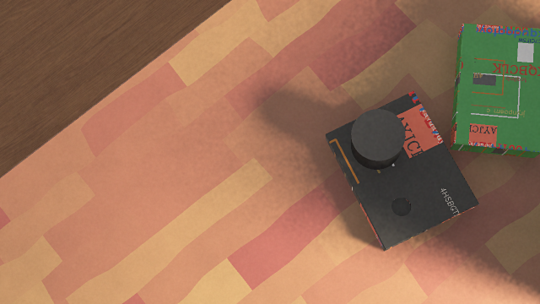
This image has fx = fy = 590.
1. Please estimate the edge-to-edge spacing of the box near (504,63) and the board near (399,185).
0.5 centimeters
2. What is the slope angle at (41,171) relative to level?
0°
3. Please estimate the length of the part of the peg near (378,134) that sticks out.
2.8 centimeters
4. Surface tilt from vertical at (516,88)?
90°
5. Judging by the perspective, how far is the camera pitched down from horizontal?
75°
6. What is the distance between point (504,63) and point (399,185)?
11.0 centimeters
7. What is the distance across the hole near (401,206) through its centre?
1.3 centimeters
